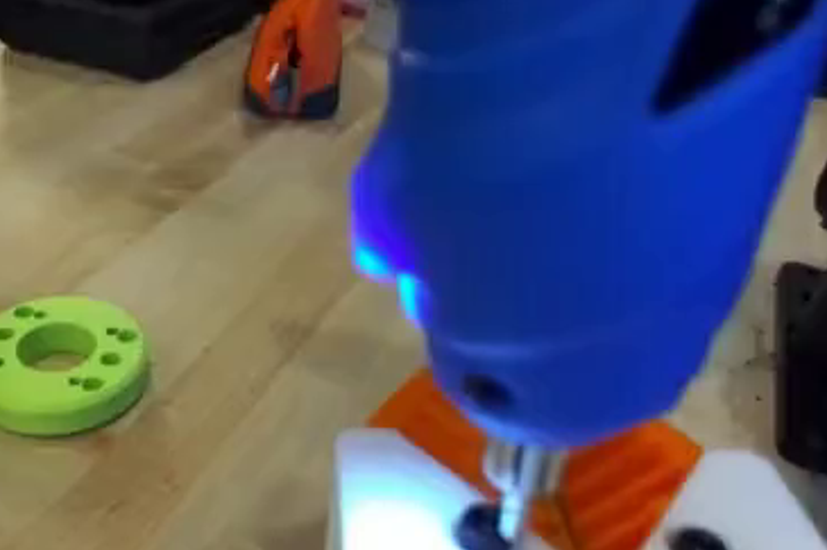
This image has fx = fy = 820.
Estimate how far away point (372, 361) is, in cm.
45.0
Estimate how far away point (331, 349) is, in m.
0.454
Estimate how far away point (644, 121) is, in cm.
9.6
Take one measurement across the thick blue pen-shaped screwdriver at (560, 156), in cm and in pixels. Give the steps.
True span ~ 5.3 cm
Endpoints: (381, 122), (773, 198)
Apparent span = sqrt((773 - 381)**2 + (198 - 122)**2) = 399 px
